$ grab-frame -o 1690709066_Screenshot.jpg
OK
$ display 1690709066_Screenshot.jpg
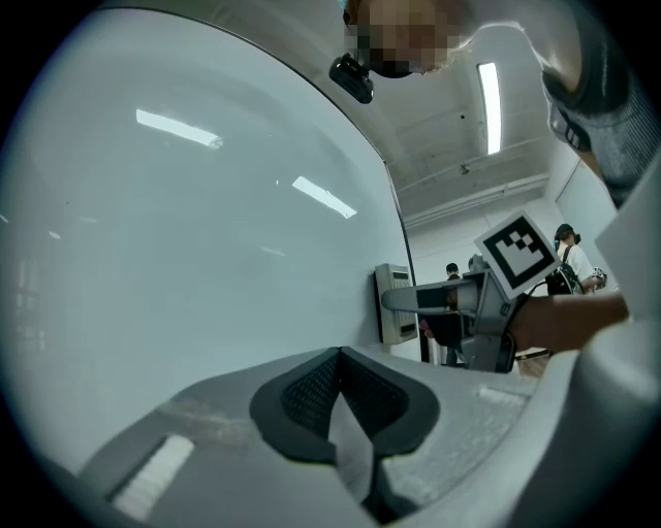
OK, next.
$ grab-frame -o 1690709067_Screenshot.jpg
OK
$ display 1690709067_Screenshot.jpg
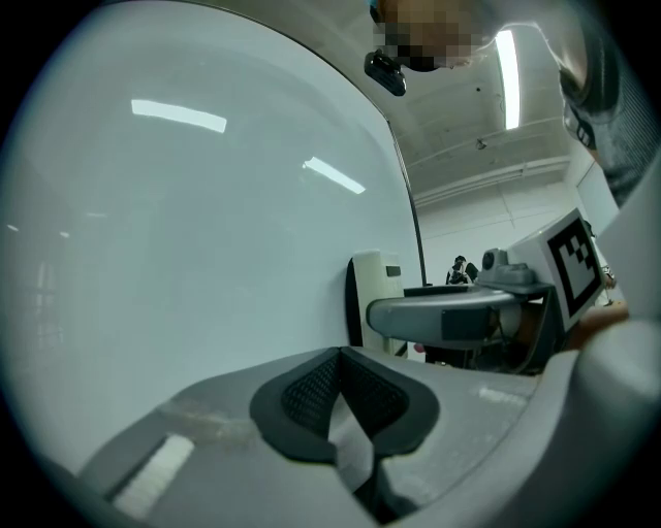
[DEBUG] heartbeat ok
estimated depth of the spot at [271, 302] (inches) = 5
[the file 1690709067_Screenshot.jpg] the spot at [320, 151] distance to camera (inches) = 7
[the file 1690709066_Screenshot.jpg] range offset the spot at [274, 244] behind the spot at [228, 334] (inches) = 2
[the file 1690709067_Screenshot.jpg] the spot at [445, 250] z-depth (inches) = 112
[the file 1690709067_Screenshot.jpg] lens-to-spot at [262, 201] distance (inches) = 5
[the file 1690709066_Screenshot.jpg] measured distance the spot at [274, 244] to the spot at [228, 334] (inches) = 3
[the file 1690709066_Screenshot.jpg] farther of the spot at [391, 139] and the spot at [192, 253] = spot at [391, 139]
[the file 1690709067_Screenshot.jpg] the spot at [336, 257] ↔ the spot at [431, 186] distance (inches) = 156
